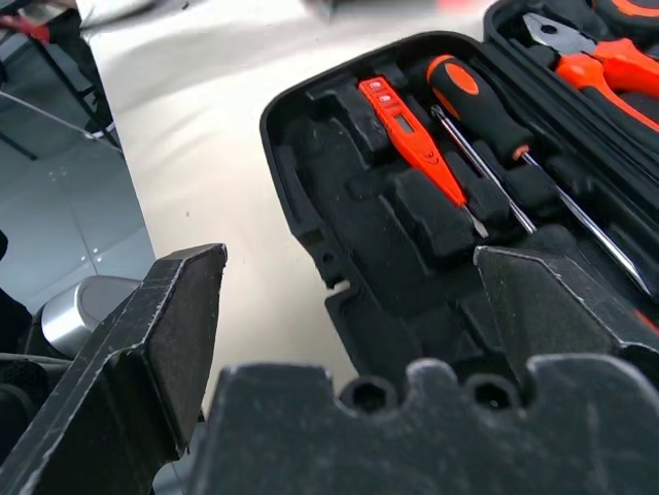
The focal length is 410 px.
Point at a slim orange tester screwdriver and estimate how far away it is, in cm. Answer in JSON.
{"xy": [417, 144], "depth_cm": 21.6}
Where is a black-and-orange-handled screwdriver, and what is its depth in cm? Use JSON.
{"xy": [484, 108], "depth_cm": 21.9}
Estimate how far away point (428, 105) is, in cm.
24.4
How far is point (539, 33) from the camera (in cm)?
24.1
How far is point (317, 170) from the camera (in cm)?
24.0
